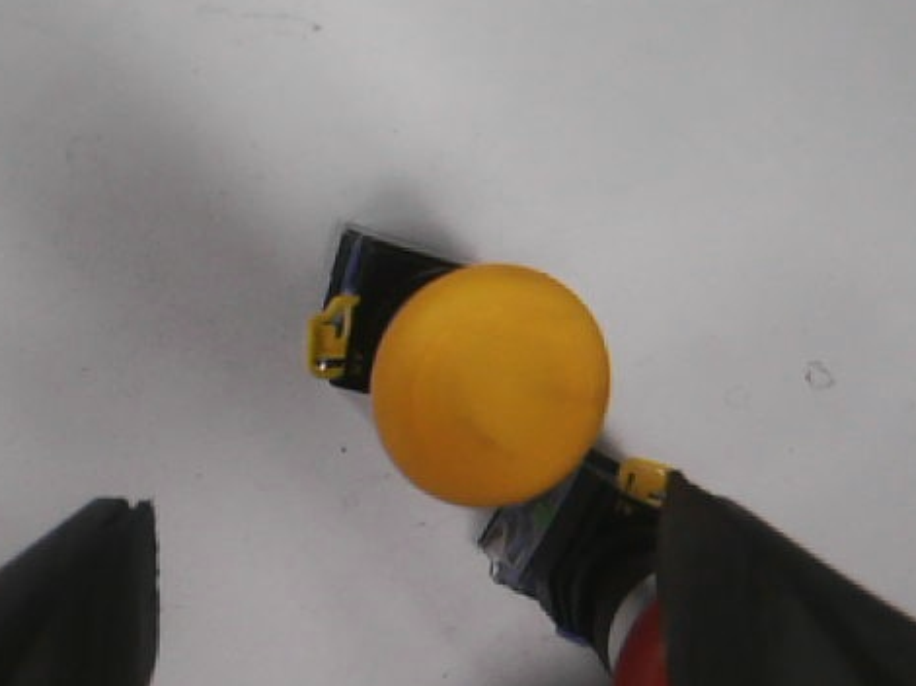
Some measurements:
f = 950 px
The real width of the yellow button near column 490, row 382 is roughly 3.8 cm.
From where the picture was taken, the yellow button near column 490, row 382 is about 14.6 cm away.
